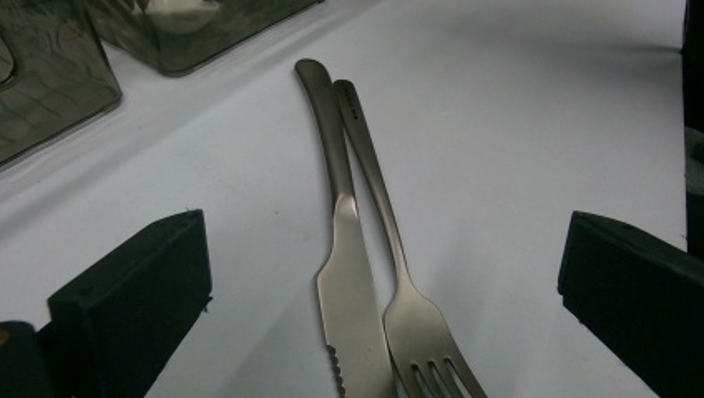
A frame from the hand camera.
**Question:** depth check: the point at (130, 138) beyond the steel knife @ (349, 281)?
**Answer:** Yep

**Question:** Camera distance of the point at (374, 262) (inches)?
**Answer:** Looks like 5.6 inches.

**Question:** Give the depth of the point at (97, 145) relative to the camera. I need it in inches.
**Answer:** Looks like 6.3 inches.

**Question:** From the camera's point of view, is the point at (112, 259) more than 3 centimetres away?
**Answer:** Yep

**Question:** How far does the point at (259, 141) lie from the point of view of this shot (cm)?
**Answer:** Maybe 17.4 centimetres.

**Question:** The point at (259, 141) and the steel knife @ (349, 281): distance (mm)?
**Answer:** Roughly 83 millimetres.

